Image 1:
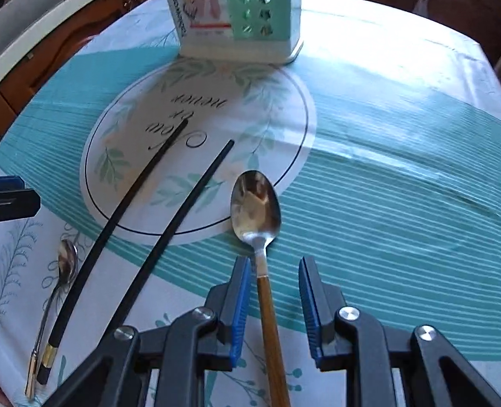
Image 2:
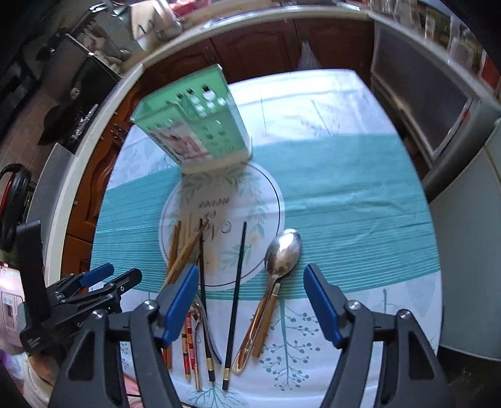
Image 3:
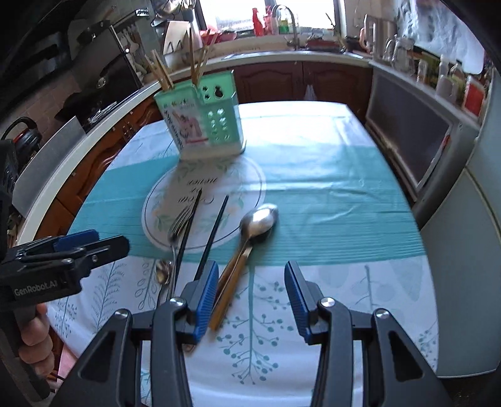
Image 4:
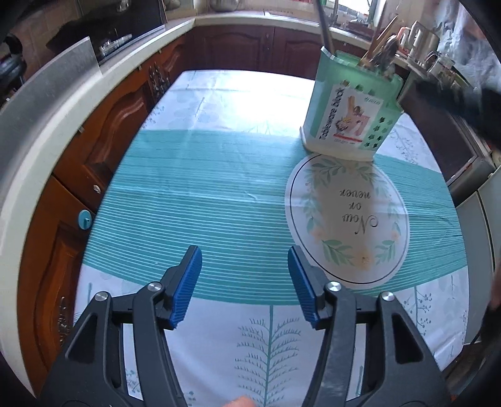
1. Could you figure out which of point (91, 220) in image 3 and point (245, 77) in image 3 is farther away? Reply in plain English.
Point (245, 77) in image 3 sits farther back.
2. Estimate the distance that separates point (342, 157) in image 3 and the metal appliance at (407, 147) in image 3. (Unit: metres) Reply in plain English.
Close to 0.516 metres.
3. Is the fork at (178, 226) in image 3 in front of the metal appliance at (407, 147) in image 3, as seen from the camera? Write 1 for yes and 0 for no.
1
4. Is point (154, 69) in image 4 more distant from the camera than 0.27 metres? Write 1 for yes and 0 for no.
1
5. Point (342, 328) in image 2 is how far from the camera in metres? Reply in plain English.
0.065 metres.
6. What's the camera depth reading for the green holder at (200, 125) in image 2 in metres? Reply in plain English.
I'd say 0.217 metres.
